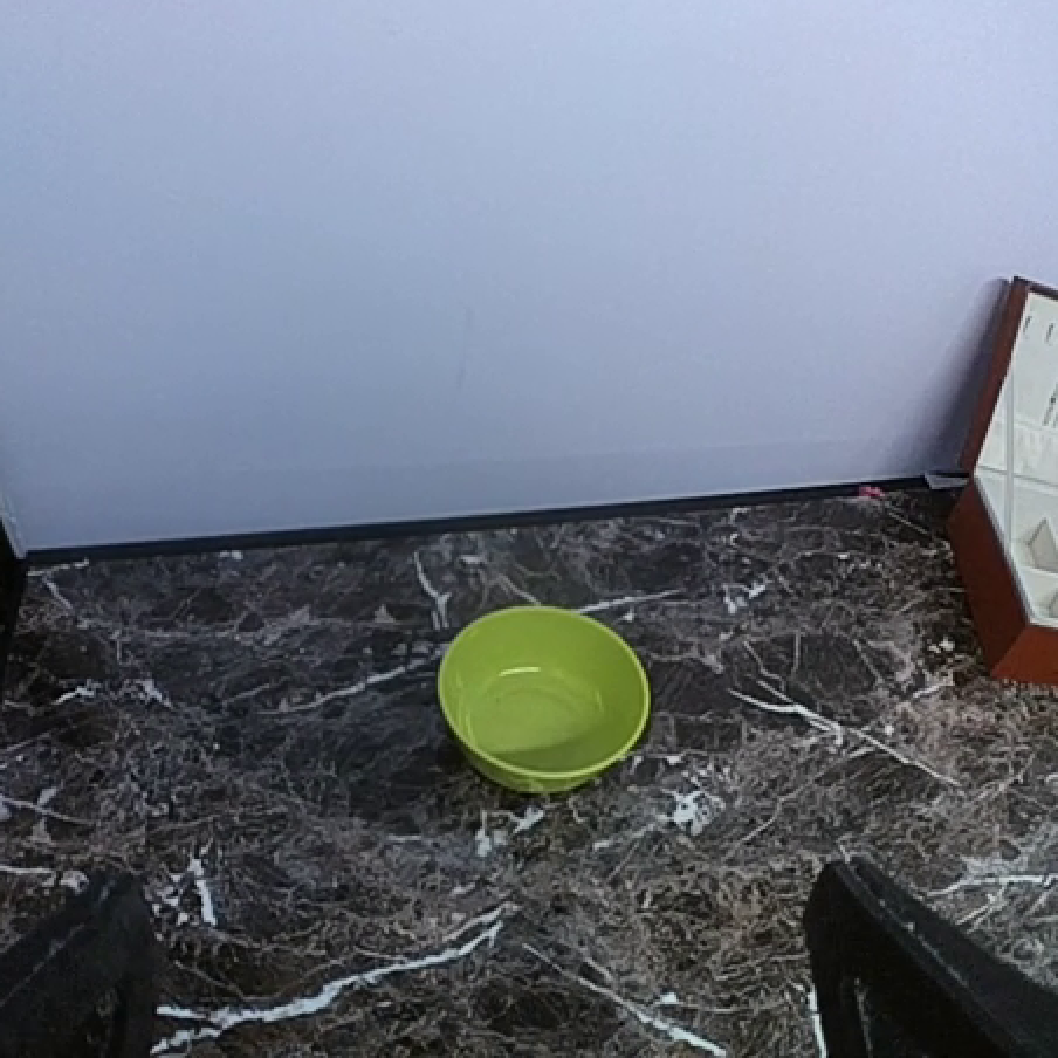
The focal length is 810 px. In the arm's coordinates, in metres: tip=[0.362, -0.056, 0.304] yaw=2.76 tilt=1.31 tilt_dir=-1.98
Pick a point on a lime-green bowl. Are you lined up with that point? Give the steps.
Lime-green bowl: at (541, 684)
Where the gripper would land if lowered vertically: below the image
Error right in the image: about 0.062 m
Error up in the image: about 0.250 m
Image right, in the arm's axes = (cos(yaw), sin(yaw)) = (cos(2.76), sin(2.76)) = (-0.928, 0.372)
Image up, in the arm's axes = (-sin(yaw), cos(yaw)) = (-0.372, -0.928)
Move = error right * image right + error up * image up = 0.062 * (-0.928, 0.372) + 0.250 * (-0.372, -0.928) = (-0.151, -0.209) m
New position = tip + move = (0.362, -0.056) + (-0.151, -0.209) = (0.211, -0.265) m
Distance to move = sqrt((-0.151)^2 + (-0.209)^2) = 0.258 m
Lined up (within 0.02 m)? 0.258 >= 0.02, so no
